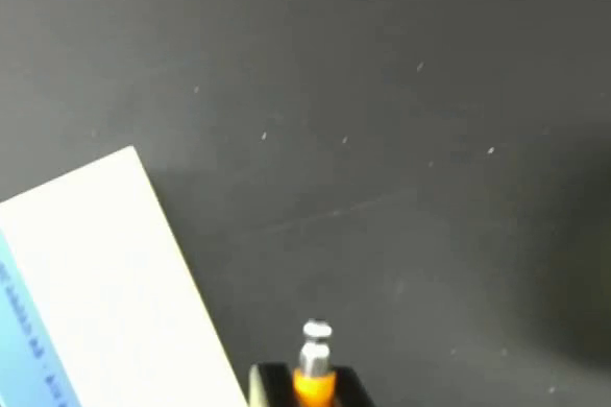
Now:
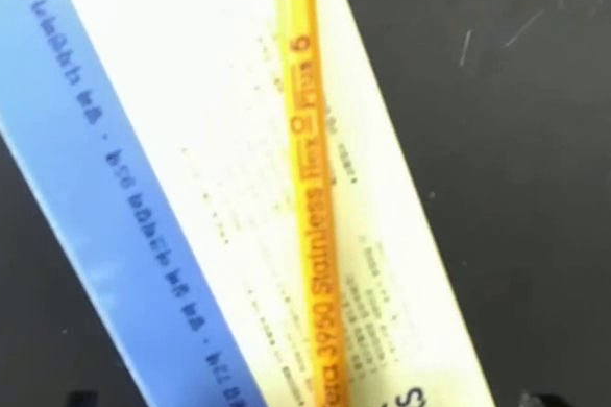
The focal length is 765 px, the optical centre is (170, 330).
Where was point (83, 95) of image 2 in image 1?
[31, 344]
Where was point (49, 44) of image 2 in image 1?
[11, 314]
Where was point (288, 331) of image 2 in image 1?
out of view
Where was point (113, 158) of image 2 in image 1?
[48, 384]
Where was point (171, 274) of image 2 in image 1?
out of view
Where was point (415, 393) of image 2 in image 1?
out of view
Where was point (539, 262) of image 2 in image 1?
out of view
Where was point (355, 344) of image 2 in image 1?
out of view
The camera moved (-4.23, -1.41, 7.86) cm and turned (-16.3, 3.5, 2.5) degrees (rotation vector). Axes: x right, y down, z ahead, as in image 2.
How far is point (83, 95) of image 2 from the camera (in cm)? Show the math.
In image 1: (31, 344)
Lens distortion: small
Without the rotation = (31, 344) rotated by (16.3, -3.5, -2.5) degrees = (-28, 128)
Parallax in x = -28 - 83 = -111 px
Pixels from centre = -28 - 170 = -198 px
Depth = (focal length * move right - pixels from centre * move ahead) / parallax = (765 * (-4.23) - (-198) * 7.86) / (-111) = (-3235.95 - (-1556.28)) / (-111) = -1679.67 / (-111) = 15.1 cm
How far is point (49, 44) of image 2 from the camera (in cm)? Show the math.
In image 1: (11, 314)
Lens distortion: small
Without the rotation = (11, 314) rotated by (16.3, -3.5, -2.5) degrees = (-53, 96)
Parallax in x = -53 - 49 = -102 px
Pixels from centre = -53 - 170 = -223 px
Depth = (focal length * move right - pixels from centre * move ahead) / parallax = (765 * (-4.23) - (-223) * 7.86) / (-102) = (-3235.95 - (-1752.78)) / (-102) = -1483.17 / (-102) = 14.5 cm
